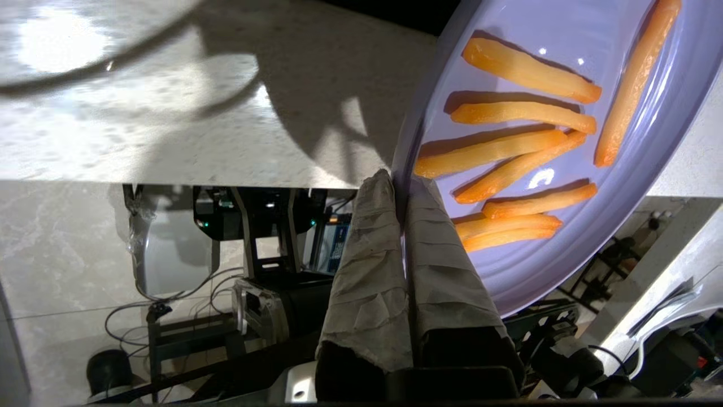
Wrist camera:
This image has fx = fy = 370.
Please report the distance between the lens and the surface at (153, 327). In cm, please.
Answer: Close to 123.9 centimeters.
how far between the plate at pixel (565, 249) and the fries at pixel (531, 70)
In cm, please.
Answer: Close to 12.1 centimeters.
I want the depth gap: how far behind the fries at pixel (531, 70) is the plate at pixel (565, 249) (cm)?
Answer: By about 7.0 centimeters.
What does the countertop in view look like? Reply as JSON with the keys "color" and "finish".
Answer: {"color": "pale, off-white", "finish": "shiny, with a speckled look"}
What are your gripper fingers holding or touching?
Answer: The rim of a purple plate
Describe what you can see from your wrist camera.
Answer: Your two wrapped gripper fingers are at the rim of a light purple plate holding several orange-yellow, fry-like strips. A pale, shiny counter with shadows across it runs along the top of the view. Below it are a light tiled floor, dark robotic-looking equipment and some cables.
